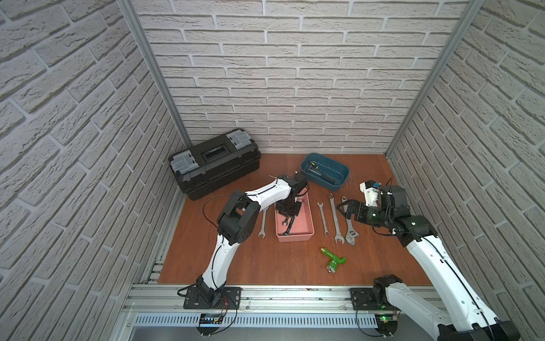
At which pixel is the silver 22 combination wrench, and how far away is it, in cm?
(338, 237), 90.4 cm
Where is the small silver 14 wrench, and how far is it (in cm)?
(326, 232), 91.3 cm
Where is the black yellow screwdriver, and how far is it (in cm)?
(312, 162), 116.1 cm
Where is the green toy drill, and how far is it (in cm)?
(332, 266), 79.9 cm
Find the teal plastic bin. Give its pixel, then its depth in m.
(322, 171), 1.137 m
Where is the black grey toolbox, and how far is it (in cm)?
(200, 169), 92.1 cm
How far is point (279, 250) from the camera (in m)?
0.873
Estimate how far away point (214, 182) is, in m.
0.969
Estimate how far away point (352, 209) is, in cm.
67.2
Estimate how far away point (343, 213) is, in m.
0.693
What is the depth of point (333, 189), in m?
1.070
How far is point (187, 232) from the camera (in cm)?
91.9
